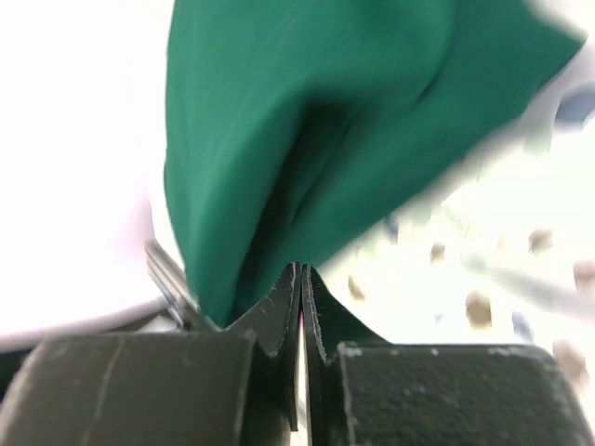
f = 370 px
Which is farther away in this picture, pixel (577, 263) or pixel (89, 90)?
pixel (89, 90)

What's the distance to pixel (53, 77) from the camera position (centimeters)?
53.9 centimeters

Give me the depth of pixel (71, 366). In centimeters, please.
3.2 centimeters

